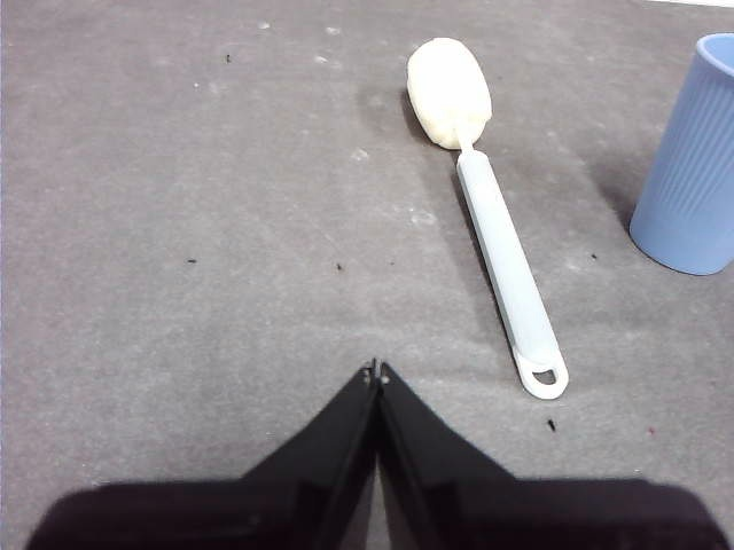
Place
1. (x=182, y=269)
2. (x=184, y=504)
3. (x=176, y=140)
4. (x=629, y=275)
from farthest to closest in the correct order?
1. (x=176, y=140)
2. (x=629, y=275)
3. (x=182, y=269)
4. (x=184, y=504)

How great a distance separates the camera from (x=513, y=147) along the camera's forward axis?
374mm

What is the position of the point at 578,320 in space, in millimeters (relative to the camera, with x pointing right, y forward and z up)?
(100, 256, -22)

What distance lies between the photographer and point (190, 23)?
472mm

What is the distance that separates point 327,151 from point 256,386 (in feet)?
0.612

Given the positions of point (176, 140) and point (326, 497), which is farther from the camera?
point (176, 140)

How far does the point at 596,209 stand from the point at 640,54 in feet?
1.023

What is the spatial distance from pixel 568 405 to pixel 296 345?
0.118 metres

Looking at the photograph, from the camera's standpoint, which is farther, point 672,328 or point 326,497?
point 672,328

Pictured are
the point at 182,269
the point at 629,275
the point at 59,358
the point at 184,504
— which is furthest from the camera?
the point at 629,275

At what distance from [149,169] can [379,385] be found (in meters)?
0.250

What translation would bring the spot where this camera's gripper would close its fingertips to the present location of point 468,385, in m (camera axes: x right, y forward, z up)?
(0.040, 0.088, -0.020)

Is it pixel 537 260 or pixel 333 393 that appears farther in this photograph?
pixel 537 260

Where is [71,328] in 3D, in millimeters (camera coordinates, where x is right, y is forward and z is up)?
(-128, 221, -22)

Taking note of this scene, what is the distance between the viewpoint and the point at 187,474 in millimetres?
181

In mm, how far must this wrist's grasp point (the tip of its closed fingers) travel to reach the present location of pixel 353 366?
90

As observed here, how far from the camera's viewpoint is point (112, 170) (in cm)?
30.3

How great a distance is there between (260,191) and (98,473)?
0.570 ft

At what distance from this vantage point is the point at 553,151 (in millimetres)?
374

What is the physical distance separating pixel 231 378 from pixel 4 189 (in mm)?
181

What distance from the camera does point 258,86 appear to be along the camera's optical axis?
1.310 feet

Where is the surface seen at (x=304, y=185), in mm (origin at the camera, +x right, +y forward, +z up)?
(-43, 315, 55)

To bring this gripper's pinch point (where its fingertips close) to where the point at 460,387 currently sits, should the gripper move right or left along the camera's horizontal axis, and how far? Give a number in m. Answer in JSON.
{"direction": "right", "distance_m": 0.036}

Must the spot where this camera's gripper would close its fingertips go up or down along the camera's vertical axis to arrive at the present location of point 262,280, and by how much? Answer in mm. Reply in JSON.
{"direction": "up", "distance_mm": 25}

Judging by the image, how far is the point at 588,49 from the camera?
53.1cm

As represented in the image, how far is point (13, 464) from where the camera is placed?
17.8 cm

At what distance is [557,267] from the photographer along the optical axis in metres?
0.284
